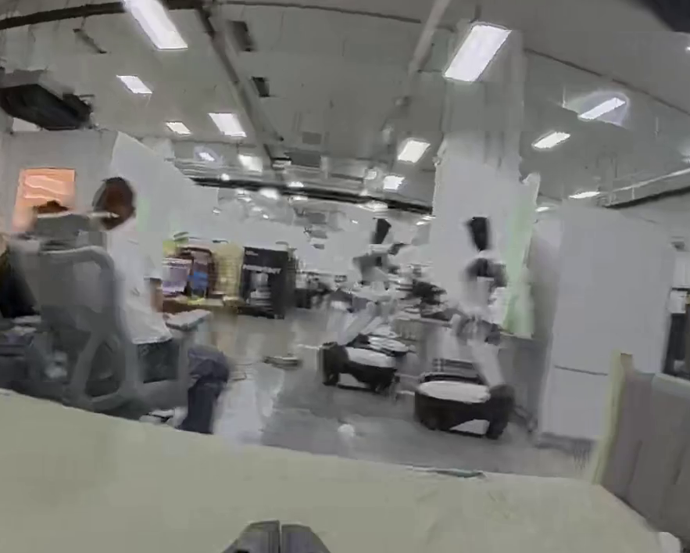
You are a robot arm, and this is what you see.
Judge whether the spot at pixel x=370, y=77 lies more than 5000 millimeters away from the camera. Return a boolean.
True
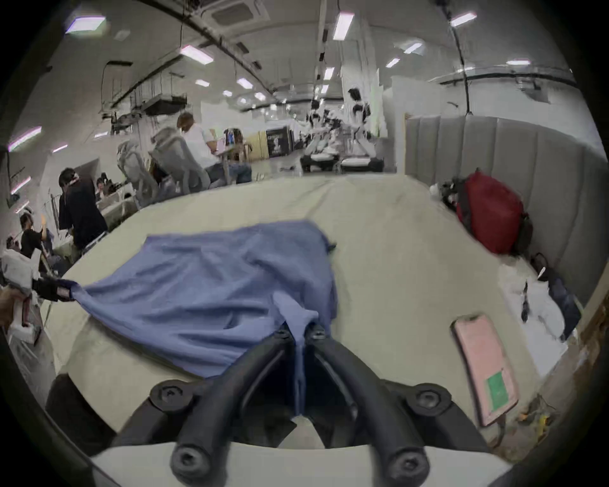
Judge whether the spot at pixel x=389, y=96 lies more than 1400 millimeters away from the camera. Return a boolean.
True
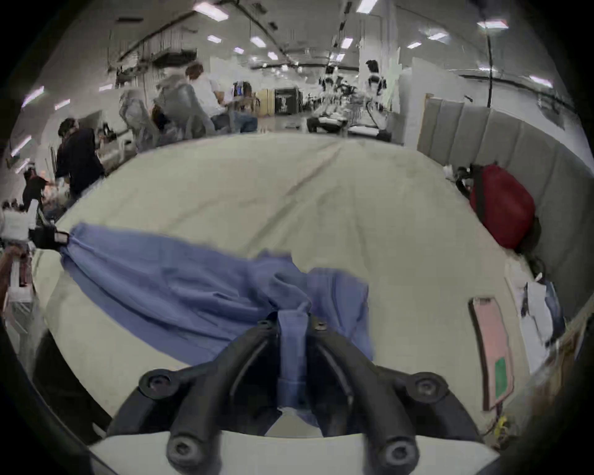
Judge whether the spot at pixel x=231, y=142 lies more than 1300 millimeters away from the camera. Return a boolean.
False
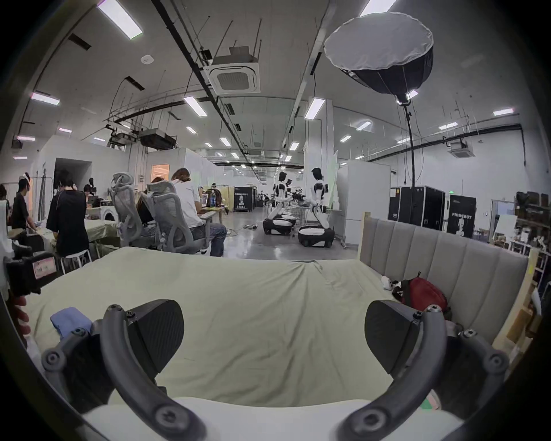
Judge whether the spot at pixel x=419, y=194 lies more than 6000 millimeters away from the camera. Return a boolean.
False
